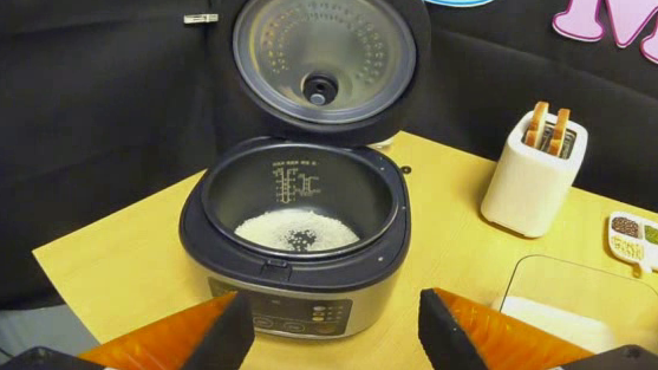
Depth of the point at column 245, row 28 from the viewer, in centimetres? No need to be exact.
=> 36 centimetres.
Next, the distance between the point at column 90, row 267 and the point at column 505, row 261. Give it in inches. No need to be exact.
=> 23 inches.
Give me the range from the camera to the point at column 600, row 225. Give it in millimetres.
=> 566 millimetres.
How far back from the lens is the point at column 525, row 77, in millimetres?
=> 673 millimetres.
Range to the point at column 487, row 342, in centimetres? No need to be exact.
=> 11 centimetres.
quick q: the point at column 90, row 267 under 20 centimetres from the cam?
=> No.
